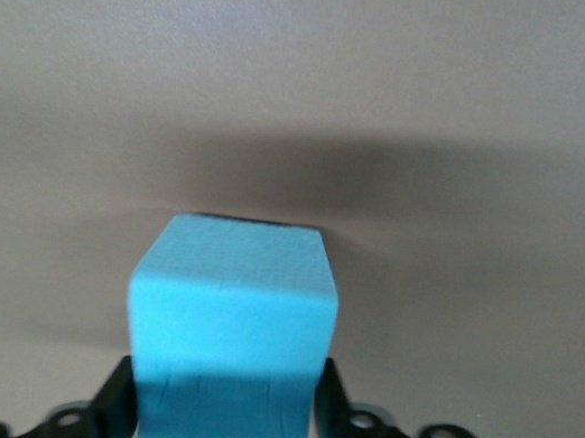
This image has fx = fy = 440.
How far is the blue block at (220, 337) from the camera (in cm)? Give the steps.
Actual span ≈ 6.2 cm
Endpoints: (130, 326), (327, 351)
Apparent span = √((327 − 130)² + (351 − 326)²) = 199 px
Depth = focal length × actual span / apparent span = 440 × 6.2 / 199 = 13.7 cm
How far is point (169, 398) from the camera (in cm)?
14.2
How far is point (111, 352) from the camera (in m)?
0.229
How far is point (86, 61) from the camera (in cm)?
18.0
